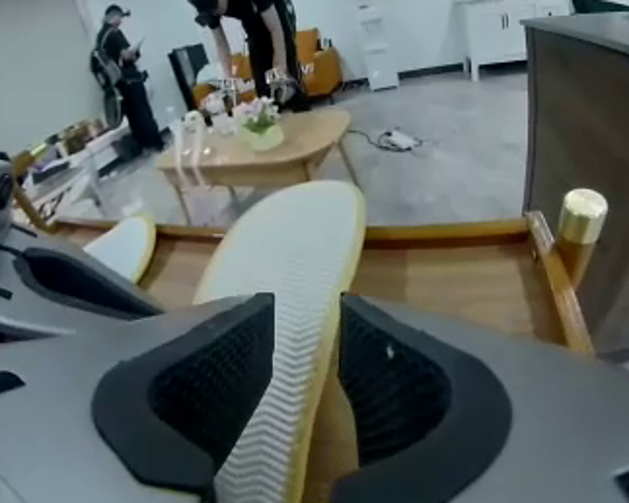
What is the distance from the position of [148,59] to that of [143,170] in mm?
1754

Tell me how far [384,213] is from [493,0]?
2.208 m

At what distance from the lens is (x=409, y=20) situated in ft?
7.399

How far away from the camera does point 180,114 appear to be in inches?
141.61

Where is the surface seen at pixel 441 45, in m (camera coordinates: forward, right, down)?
(2.366, 1.347, -1.995)

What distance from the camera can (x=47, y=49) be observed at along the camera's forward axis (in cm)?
195.7

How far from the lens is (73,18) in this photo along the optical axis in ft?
6.679

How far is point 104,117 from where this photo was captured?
2831 millimetres

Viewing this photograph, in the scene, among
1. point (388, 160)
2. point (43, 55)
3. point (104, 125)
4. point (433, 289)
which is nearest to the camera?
point (433, 289)

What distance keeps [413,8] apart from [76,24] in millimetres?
3852

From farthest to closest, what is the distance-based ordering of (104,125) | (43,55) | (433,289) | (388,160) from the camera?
(104,125)
(43,55)
(388,160)
(433,289)

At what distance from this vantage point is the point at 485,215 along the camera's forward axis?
111.5 cm

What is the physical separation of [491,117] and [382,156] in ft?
2.700

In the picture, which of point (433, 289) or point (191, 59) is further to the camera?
point (191, 59)

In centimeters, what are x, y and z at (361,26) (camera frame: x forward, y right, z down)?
(221.0, 47.8, -207.7)

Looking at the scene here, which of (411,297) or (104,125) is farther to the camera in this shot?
(104,125)

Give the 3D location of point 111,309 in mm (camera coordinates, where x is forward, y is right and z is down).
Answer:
(147, -108, 37)

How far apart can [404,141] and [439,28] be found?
1.763 m

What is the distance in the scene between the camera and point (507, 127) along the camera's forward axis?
1.509 meters

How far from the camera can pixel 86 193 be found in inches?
73.94

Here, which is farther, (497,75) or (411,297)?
(497,75)

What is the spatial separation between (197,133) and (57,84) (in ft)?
9.460

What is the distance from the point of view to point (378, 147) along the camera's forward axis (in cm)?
175.4
